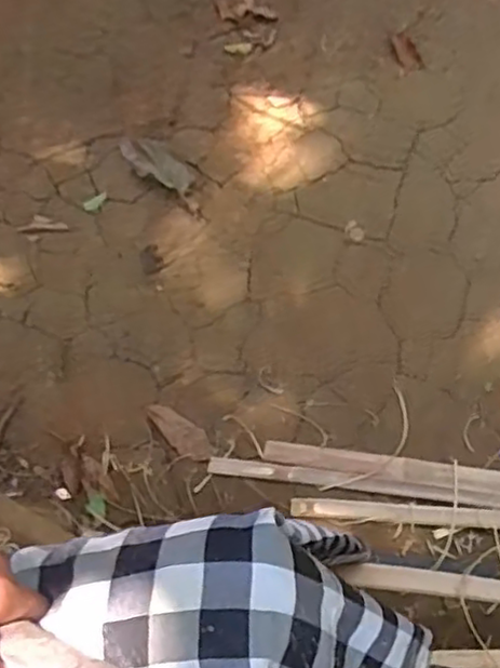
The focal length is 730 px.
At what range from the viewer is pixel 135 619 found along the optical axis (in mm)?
412

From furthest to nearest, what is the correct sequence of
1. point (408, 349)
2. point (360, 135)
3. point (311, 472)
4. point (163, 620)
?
point (360, 135), point (408, 349), point (311, 472), point (163, 620)

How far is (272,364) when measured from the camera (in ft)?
4.20

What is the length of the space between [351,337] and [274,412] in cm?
19.5

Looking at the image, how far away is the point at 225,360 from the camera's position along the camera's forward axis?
1.29 metres

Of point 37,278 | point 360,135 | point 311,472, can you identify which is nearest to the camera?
point 311,472

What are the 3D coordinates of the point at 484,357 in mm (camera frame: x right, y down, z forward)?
(405, 40, 1244)

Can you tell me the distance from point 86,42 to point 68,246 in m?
0.55

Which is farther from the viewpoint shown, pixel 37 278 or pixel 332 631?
pixel 37 278

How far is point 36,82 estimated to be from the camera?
1.66 metres

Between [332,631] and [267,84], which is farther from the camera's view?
[267,84]

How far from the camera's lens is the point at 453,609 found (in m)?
1.00

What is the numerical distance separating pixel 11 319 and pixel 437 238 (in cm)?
77.3

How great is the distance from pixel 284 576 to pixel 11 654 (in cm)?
16.3

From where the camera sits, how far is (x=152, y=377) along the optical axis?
1.27 metres

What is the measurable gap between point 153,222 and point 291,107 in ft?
1.28

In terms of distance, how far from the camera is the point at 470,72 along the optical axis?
62.68 inches

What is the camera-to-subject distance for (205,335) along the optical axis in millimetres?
1327

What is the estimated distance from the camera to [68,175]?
5.018ft

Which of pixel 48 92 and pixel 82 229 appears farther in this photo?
pixel 48 92

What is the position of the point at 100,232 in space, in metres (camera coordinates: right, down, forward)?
(-0.271, -0.175, 1.467)

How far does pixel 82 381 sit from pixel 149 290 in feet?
0.70

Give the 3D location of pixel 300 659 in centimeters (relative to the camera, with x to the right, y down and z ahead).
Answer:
(2.9, 19.6, 41.2)
